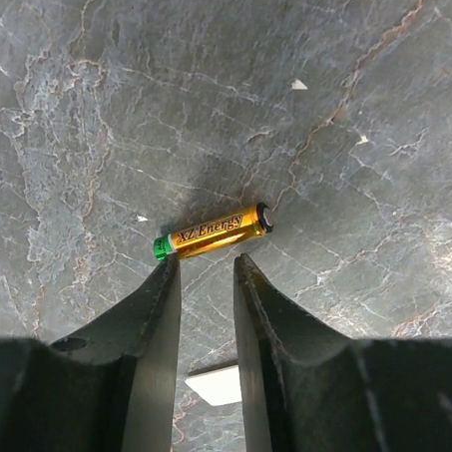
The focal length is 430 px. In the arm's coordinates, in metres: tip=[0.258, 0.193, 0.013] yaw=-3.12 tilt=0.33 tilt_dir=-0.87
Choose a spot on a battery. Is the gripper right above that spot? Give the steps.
Battery: at (244, 225)
Going straight down, the gripper lands at: (209, 258)
Gap right in the picture ≈ 0.012 m
Gap up in the picture ≈ 0.017 m
Picture right, in the arm's axes = (cos(yaw), sin(yaw)) = (cos(-3.12), sin(-3.12)) = (-1.000, -0.022)
Picture up, in the arm's axes = (-sin(yaw), cos(yaw)) = (0.022, -1.000)
Move = gap right · picture right + gap up · picture up = 0.012 · (-1.000, -0.022) + 0.017 · (0.022, -1.000) = (-0.012, -0.017) m
New position = tip + move = (0.258, 0.193) + (-0.012, -0.017) = (0.246, 0.176) m
Length of the move = √((-0.012)² + (-0.017)²) = 0.021 m
Lined up (within 0.02 m)? 0.021 ≥ 0.02, so no
